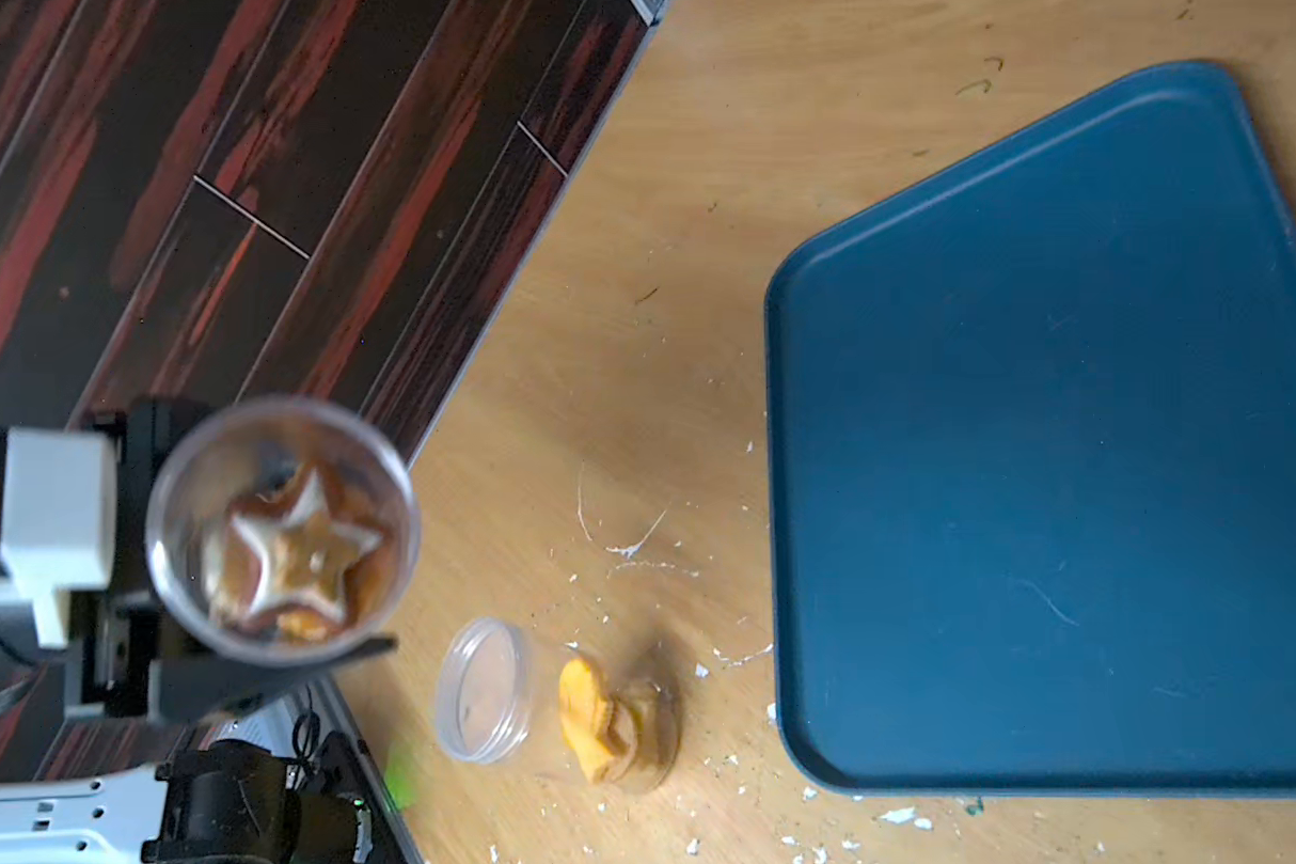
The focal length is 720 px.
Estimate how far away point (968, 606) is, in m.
0.317
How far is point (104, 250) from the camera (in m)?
0.599
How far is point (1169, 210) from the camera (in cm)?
31.5
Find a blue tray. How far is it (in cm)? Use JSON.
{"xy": [1105, 572], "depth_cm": 28.6}
